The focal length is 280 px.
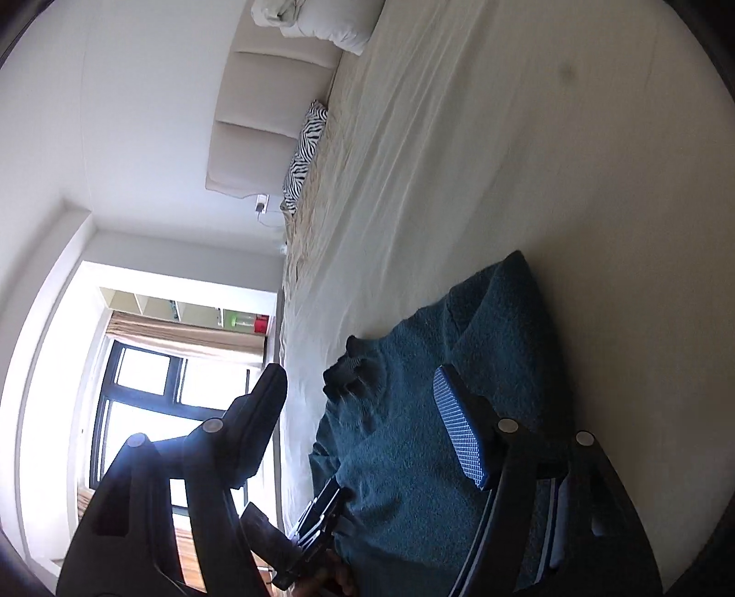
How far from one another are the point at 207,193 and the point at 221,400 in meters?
1.964

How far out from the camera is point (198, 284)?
2.008 metres

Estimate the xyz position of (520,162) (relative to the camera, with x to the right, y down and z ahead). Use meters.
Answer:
(0.109, -0.090, 0.155)

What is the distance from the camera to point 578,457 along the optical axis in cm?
5.5

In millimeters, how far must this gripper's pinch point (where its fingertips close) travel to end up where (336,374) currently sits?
280

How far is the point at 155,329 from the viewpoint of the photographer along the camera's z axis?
91.47 inches

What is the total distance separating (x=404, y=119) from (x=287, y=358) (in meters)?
0.864

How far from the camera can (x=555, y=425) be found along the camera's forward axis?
10.4 centimetres

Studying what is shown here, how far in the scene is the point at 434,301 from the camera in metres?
0.238

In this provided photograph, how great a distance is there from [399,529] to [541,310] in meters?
0.227

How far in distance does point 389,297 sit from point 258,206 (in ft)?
6.343

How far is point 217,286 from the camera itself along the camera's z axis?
205.3cm

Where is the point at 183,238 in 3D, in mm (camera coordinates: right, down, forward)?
(-1506, -492, 2069)

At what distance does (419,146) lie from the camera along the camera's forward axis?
0.295 metres

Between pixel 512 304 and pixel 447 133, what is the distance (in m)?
0.193

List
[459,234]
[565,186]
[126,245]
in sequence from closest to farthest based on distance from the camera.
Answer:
[565,186] < [459,234] < [126,245]

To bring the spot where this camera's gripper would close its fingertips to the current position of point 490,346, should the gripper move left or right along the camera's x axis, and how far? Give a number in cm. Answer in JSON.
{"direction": "right", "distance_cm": 7.8}

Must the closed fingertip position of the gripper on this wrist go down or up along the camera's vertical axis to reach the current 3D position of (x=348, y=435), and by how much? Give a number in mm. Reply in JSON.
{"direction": "down", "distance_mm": 152}

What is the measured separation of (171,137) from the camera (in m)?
1.363

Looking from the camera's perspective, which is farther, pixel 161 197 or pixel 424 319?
pixel 161 197

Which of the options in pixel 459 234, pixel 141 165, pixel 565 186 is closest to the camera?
pixel 565 186

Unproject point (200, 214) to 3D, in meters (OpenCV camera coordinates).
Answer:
(-1.242, -0.641, 1.920)

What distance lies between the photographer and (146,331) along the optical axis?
2275 mm

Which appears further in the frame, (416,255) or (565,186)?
(416,255)

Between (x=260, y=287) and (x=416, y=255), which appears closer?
(x=416, y=255)

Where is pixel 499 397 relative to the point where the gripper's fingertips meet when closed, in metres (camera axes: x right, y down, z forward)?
(0.079, 0.022, 0.013)

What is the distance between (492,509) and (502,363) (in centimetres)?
11.2
